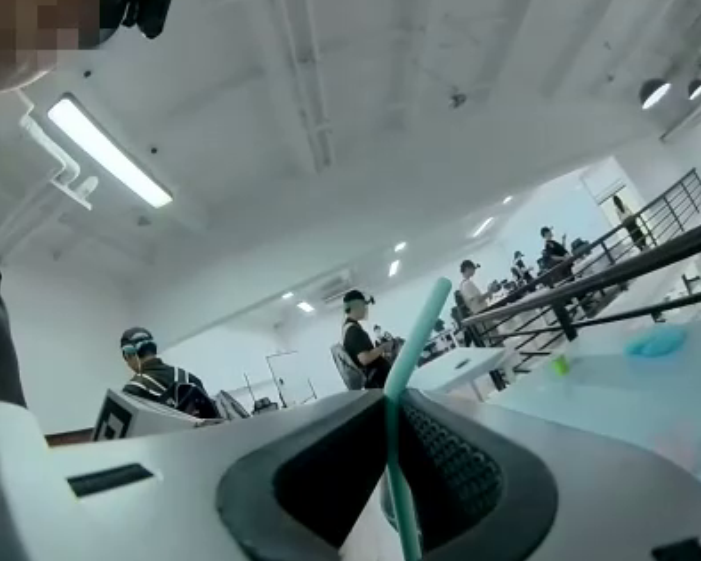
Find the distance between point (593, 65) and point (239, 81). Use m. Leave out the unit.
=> 5.00
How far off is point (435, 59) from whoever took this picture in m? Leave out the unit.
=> 2.31
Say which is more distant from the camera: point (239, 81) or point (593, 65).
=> point (593, 65)
